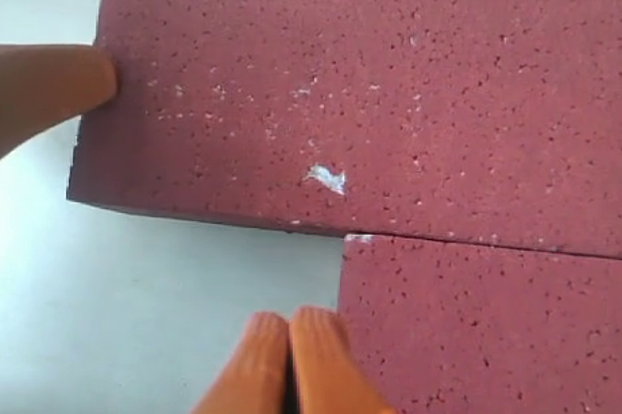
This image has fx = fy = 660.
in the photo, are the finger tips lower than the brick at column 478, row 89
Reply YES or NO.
YES

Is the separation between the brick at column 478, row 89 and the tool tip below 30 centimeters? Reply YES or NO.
YES

